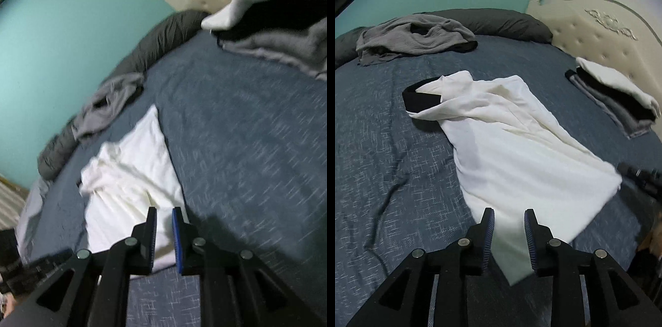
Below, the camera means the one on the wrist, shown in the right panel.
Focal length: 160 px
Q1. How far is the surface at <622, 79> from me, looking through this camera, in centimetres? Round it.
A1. 33 cm

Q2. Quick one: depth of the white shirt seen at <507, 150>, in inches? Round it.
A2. 7 in

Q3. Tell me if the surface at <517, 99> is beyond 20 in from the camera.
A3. no

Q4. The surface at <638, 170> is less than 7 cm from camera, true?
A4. no

